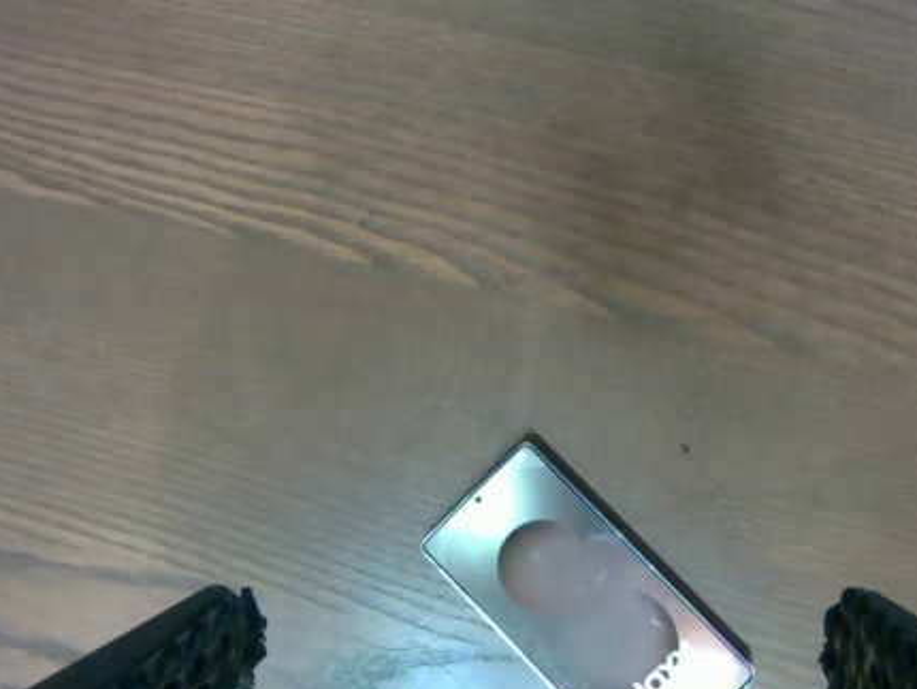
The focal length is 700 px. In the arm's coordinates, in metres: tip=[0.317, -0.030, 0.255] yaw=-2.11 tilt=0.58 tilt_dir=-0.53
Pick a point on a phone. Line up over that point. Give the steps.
Phone: at (542, 557)
Going straight down, the gripper lands at: (543, 516)
Error right in the picture ≈ 0.000 m
Error up in the picture ≈ -0.021 m
Picture right, in the arm's axes = (cos(yaw), sin(yaw)) = (cos(-2.11), sin(-2.11)) = (-0.513, -0.858)
Picture up, in the arm's axes = (-sin(yaw), cos(yaw)) = (0.858, -0.513)
Move = error right · picture right + error up · picture up = 0.000 · (-0.513, -0.858) + (-0.021) · (0.858, -0.513) = (-0.018, 0.011) m
Goal = tip + move = (0.317, -0.030) + (-0.018, 0.011) = (0.299, -0.019) m
Length of the move = √((-0.018)² + 0.011²) = 0.021 m
Lined up to begin with (within 0.02 m)? 0.021 ≥ 0.02, so no
